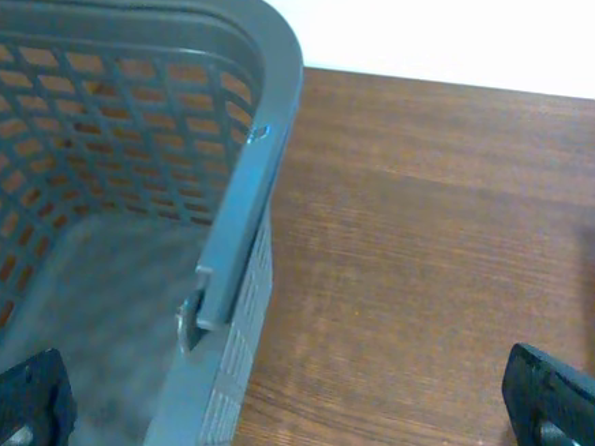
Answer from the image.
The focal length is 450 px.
the grey basket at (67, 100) range from camera: 335 mm
the grey basket horizontal side vs hand: Left
the grey basket up/down from approach axis (gripper frame): Up by 3 mm
